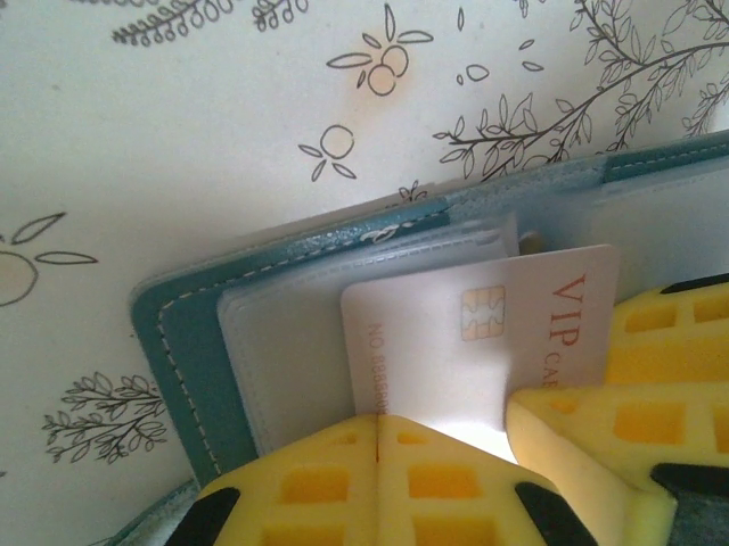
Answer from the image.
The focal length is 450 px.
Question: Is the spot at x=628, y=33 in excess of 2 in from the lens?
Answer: yes

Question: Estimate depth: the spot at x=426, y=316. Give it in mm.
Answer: Estimated at 85 mm.

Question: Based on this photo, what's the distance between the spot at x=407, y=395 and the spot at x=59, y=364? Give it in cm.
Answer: Looks like 6.1 cm.

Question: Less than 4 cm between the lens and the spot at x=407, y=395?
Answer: no

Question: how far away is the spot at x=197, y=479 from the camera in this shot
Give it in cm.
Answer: It's roughly 8.2 cm from the lens.

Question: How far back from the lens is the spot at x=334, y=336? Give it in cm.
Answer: 8.3 cm from the camera.

